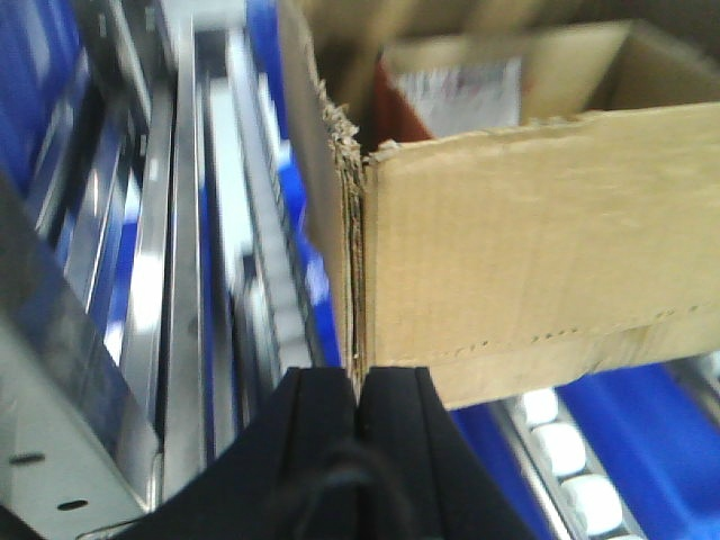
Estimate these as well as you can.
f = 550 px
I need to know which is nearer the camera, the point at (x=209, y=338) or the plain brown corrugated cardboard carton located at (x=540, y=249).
The plain brown corrugated cardboard carton located at (x=540, y=249)

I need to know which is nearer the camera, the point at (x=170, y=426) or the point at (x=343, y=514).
The point at (x=343, y=514)

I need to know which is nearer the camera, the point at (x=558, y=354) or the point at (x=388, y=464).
The point at (x=388, y=464)

